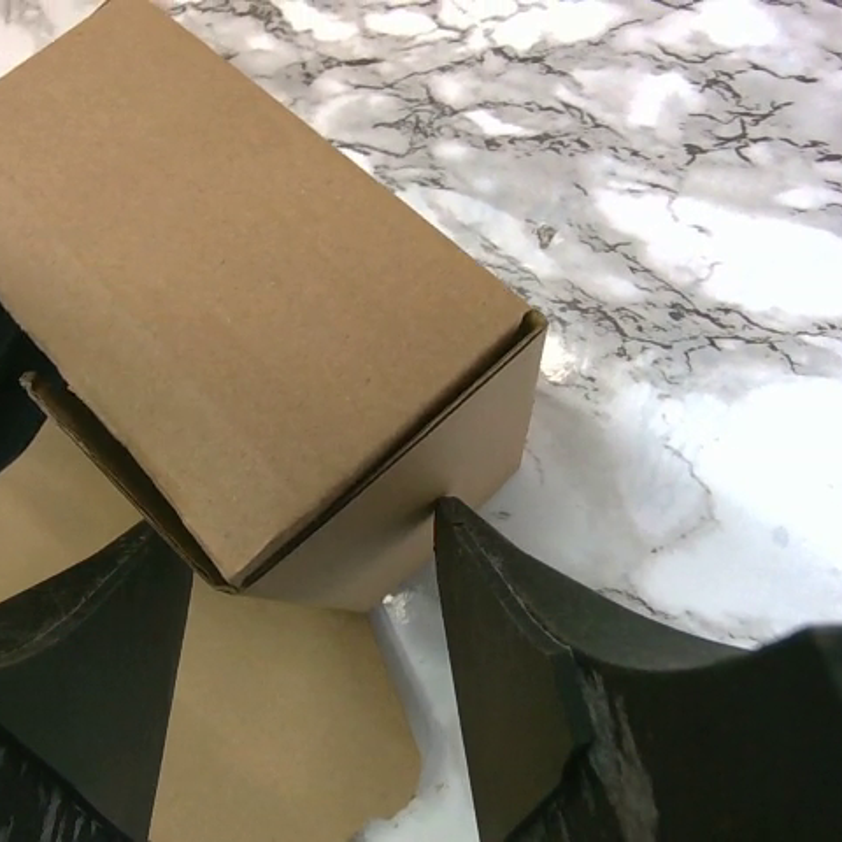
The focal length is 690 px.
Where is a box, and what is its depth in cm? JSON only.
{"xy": [290, 363], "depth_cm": 10.4}
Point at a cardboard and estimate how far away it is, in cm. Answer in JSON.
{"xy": [290, 744], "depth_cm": 21.3}
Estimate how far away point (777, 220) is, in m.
0.174
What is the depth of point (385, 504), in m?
0.120
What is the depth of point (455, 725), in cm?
19.6
